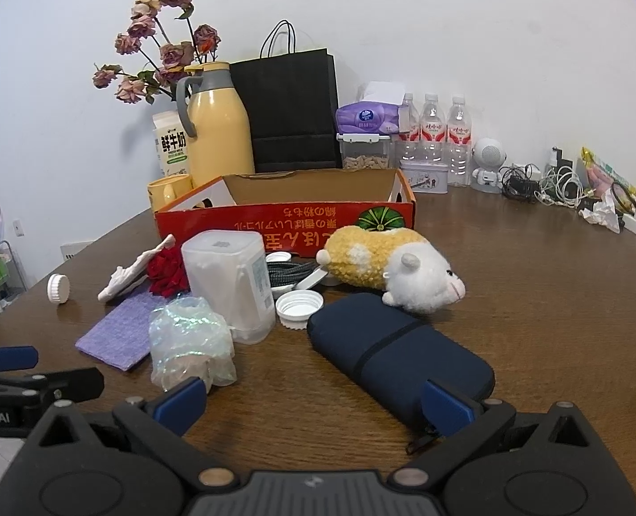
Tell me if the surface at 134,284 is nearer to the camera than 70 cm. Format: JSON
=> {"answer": true}
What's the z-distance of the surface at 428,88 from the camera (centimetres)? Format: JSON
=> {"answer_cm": 69.9}
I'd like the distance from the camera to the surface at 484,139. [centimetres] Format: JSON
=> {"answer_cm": 68.4}
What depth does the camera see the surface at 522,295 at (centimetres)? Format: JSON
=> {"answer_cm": 29.7}
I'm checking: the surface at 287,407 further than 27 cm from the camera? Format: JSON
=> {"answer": false}
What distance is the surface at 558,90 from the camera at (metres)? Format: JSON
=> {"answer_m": 0.605}
